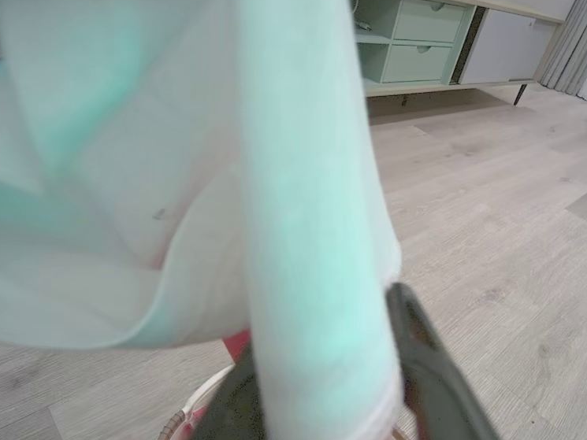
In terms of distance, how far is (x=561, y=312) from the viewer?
89.5 centimetres

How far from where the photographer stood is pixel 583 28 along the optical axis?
304.7 cm

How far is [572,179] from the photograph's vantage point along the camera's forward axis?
1.63m

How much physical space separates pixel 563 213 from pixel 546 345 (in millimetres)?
761

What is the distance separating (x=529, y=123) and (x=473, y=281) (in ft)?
5.80

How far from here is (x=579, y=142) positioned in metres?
2.13

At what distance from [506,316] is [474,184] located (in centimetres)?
68.1

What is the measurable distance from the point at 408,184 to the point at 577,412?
2.705ft

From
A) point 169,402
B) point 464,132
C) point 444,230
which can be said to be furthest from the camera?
point 464,132

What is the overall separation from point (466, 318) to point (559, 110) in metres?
2.60

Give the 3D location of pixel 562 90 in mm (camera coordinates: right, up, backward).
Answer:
(2407, 1171, -3299)

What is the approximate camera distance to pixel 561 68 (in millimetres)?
3248

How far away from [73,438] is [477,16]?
1.98 m

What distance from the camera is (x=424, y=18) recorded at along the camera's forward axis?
148.3cm

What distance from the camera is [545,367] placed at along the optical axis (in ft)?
2.46

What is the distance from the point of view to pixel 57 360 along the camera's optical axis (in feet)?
2.14

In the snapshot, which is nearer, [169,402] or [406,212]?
[169,402]

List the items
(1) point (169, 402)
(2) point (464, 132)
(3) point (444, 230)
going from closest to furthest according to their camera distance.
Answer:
1. (1) point (169, 402)
2. (3) point (444, 230)
3. (2) point (464, 132)

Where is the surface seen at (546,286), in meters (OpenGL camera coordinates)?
(0.675, -0.180, -0.974)

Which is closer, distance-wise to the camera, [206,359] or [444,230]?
[206,359]

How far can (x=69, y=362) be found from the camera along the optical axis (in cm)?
64.8

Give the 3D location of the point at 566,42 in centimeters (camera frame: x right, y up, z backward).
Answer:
(233.8, 153.8, -315.7)

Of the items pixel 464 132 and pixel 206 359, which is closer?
pixel 206 359
